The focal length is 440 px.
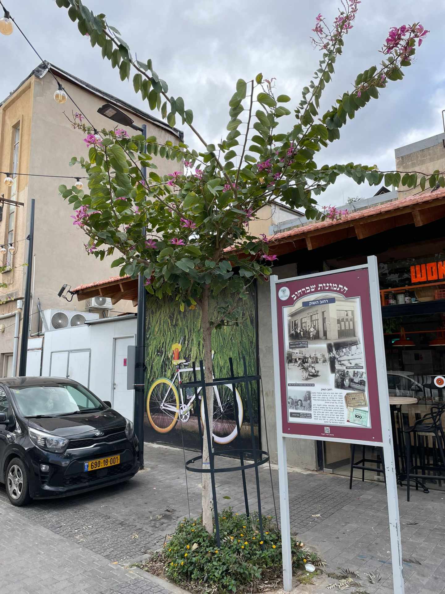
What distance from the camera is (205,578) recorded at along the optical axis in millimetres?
3447

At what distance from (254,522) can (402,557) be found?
53.6 inches

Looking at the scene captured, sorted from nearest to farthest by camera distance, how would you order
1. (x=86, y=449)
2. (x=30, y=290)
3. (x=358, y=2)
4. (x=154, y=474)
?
(x=358, y=2)
(x=86, y=449)
(x=154, y=474)
(x=30, y=290)

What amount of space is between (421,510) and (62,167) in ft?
55.6

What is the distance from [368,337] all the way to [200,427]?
1.86 metres

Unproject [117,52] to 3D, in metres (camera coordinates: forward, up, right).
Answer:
(2.86, 1.60, -0.69)

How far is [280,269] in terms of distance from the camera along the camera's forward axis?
25.0ft

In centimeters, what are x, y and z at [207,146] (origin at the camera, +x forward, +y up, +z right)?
(340, 117, -12)

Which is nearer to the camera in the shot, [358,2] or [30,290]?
[358,2]

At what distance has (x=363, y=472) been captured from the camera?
21.1 ft

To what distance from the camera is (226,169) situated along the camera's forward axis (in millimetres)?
3609

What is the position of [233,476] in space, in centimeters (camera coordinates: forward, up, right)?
(695, -287, 18)

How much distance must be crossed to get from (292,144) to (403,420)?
4.63 metres

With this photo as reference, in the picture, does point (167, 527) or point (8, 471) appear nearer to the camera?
point (167, 527)

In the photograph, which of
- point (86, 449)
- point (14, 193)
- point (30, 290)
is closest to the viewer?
point (86, 449)

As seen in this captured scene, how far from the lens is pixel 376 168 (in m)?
3.73

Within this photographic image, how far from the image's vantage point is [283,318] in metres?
3.84

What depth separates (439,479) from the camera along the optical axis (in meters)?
5.48

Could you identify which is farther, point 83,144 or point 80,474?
point 83,144

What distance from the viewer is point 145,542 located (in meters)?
4.50

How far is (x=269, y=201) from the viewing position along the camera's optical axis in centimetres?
387

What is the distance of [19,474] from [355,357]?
485cm

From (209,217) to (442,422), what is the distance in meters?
4.81
